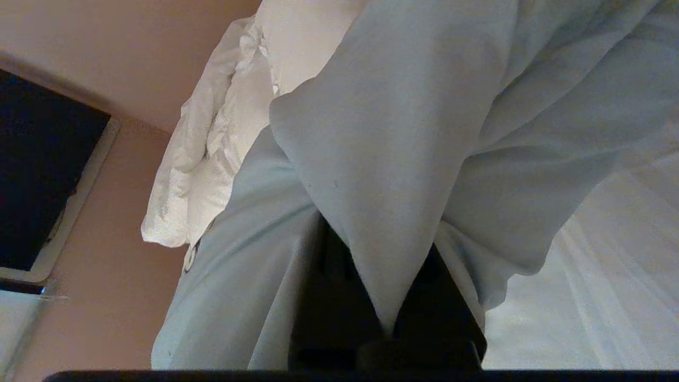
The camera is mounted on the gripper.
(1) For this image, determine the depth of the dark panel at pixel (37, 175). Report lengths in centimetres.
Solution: It's about 194.1 centimetres away.
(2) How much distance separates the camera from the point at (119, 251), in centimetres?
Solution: Depth: 208.1 centimetres.
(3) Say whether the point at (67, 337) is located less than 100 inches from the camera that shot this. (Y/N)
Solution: Y.
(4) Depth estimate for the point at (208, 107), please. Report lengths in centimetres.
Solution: It's roughly 131.4 centimetres from the lens.
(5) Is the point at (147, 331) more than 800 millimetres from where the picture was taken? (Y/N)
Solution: Y.
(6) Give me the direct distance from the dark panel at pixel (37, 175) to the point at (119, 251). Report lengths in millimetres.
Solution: About 612 millimetres.
